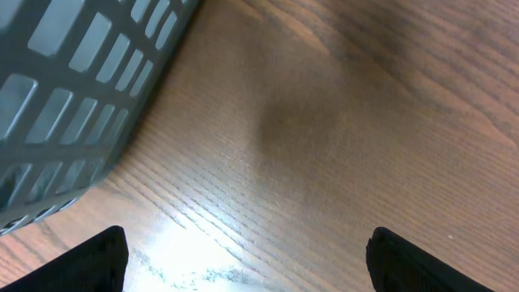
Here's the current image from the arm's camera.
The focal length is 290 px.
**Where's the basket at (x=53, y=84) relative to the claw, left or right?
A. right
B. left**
B.

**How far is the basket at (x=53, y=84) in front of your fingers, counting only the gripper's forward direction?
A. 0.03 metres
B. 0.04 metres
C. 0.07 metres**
B.

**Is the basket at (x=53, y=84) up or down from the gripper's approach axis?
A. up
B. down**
A.

